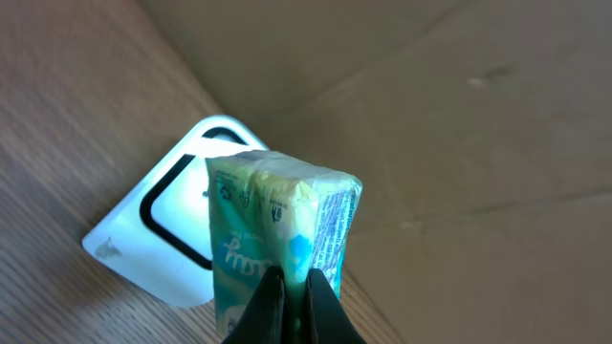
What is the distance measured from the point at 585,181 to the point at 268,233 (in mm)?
212

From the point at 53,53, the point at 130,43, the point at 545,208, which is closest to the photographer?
the point at 545,208

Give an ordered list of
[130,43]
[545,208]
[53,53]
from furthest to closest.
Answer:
[130,43]
[53,53]
[545,208]

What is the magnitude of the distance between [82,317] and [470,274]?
1.030 ft

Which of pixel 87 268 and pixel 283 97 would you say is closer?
pixel 87 268

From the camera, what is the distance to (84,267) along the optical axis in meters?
0.218

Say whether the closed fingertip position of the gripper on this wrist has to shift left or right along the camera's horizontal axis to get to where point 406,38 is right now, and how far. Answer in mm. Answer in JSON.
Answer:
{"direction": "right", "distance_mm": 68}

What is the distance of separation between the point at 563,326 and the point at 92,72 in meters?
0.453

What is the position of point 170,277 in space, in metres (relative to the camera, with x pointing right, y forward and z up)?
(-0.088, 0.205, -0.071)

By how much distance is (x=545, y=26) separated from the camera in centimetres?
16.2

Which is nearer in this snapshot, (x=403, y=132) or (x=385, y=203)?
(x=403, y=132)

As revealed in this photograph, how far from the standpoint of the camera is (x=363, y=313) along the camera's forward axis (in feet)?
1.222

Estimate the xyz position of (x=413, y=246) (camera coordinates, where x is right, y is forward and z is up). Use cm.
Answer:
(10.8, 30.2, -7.4)

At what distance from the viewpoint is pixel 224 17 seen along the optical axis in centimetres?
27.3

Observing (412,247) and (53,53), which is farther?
(412,247)

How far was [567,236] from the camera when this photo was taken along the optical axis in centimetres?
21.8

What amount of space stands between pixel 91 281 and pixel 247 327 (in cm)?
21.6

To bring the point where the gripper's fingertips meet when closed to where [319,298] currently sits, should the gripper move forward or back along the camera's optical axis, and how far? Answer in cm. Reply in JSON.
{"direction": "back", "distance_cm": 2.3}

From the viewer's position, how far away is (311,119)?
11.09 inches

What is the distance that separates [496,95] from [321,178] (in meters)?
0.159

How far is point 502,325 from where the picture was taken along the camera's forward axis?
0.974ft

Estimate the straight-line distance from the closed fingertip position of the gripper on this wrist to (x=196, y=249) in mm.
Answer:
131

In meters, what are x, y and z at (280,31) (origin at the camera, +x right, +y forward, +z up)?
(-0.018, 0.249, 0.113)

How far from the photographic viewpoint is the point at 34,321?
0.195 metres

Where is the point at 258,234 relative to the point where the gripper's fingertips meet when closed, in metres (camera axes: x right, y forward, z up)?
(-0.014, 0.006, 0.014)

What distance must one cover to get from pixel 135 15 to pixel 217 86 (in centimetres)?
9.8

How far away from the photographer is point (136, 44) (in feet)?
0.942
